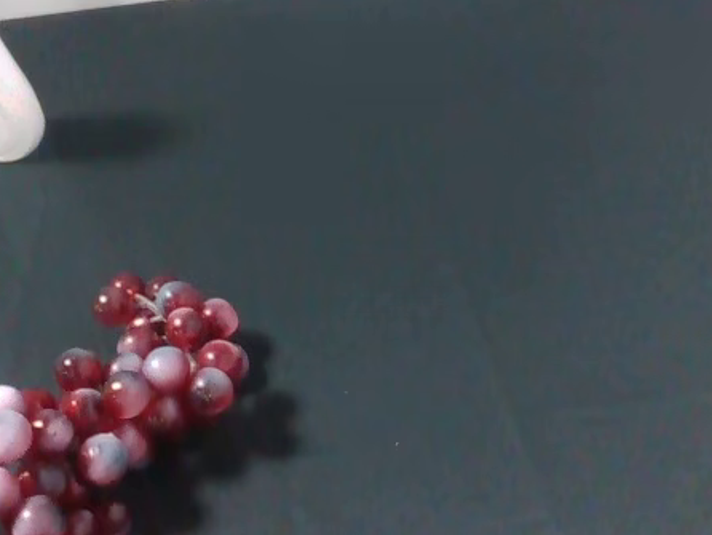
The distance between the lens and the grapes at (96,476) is 37.1 cm.
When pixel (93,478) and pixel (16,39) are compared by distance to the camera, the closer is pixel (93,478).
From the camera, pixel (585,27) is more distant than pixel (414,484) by 22.5 cm.
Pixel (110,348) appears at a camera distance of 47.8 cm.
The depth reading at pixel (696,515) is 39.7 cm.
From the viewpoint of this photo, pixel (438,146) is 56.9 cm away.
